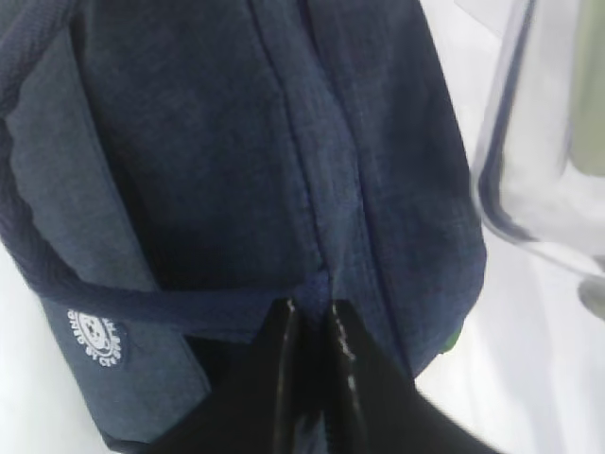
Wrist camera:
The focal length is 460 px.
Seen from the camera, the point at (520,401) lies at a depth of 41 cm.
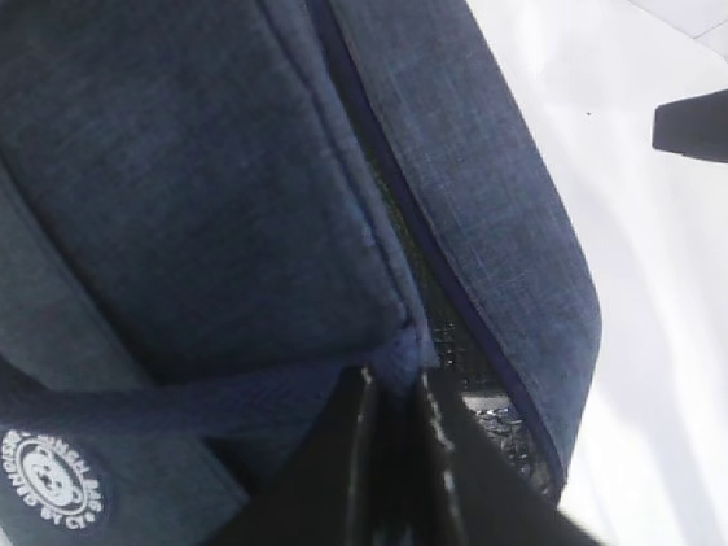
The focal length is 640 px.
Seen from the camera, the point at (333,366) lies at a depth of 11 cm.
